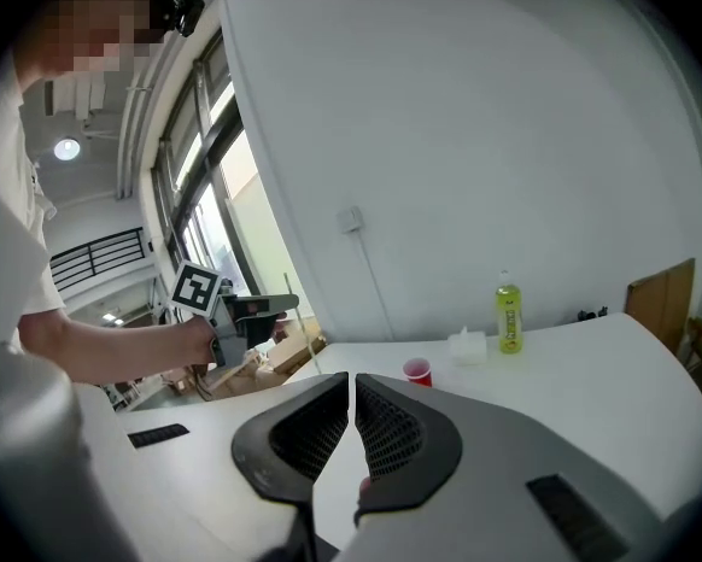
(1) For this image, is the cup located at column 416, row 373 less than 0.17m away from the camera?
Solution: no
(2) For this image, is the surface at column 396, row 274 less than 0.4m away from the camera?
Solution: no
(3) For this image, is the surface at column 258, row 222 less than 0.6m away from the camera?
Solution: no
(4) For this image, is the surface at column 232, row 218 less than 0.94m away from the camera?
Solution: no
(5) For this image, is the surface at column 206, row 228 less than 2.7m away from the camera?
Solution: yes
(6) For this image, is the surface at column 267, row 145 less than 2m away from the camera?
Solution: yes
